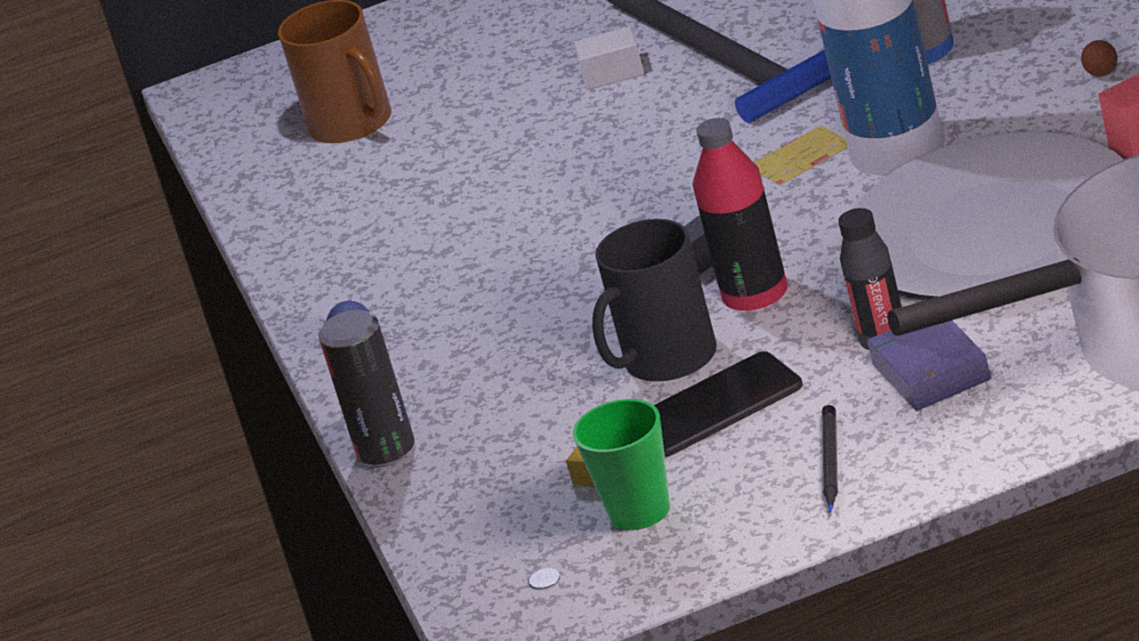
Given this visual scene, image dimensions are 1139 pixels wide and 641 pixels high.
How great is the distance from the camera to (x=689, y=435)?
12.382 feet

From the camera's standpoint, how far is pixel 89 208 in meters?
6.177

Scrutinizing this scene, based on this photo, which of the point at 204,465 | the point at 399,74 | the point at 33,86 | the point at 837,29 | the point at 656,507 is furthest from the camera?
the point at 33,86

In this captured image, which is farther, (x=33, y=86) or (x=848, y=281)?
(x=33, y=86)

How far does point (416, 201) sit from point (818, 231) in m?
0.425

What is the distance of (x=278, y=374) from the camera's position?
15.552ft

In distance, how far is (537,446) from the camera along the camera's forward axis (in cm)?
383.0

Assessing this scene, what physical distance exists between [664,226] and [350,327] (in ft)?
0.951

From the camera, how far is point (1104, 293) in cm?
364.7

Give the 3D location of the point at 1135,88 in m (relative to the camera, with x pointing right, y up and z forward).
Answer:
(0.504, 0.206, 3.973)

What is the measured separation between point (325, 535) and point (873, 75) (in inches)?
43.34

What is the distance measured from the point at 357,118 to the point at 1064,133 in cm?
71.5

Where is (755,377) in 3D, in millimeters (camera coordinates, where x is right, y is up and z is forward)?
(160, -48, 3825)

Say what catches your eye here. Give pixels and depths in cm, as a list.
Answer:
- coin (545, 579): 366.1 cm
- box (929, 363): 374.5 cm

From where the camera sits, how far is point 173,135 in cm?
444.1

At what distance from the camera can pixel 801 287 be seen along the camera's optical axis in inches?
155.17

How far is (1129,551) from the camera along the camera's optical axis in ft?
16.330

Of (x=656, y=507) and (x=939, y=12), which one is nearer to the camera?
(x=656, y=507)
